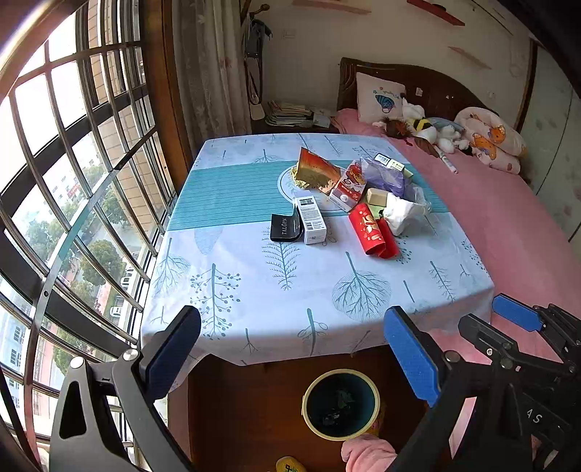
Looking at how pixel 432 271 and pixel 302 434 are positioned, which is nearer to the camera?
pixel 432 271

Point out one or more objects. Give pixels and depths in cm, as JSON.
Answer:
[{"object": "white box", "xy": [311, 220], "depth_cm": 37.1}, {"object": "red-and-white carton", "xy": [347, 189], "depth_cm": 41.2}, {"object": "red packet", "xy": [372, 231], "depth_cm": 34.7}, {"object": "purple bag", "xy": [385, 176], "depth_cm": 39.7}, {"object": "round bin", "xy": [341, 405], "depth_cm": 69.5}, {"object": "black case", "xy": [285, 228], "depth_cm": 39.4}]

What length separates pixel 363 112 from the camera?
116.8 cm

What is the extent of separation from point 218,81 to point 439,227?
1.018 meters

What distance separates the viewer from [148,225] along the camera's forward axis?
75.8 cm

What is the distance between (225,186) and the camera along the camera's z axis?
0.492m

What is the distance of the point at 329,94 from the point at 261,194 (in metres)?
1.348

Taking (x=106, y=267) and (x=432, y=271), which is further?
(x=106, y=267)

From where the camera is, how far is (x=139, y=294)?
2.078 feet

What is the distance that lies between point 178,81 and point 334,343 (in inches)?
39.95

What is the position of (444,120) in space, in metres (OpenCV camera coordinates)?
(1.154, -0.935, 1.171)

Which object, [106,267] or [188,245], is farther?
[106,267]

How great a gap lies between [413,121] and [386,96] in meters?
0.239

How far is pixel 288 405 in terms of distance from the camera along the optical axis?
715mm

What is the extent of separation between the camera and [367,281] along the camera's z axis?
1.101ft

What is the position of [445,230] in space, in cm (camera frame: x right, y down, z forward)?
(35.2, -3.5, 41.4)

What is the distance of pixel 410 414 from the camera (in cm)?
64.8

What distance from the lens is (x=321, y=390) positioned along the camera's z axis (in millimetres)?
733
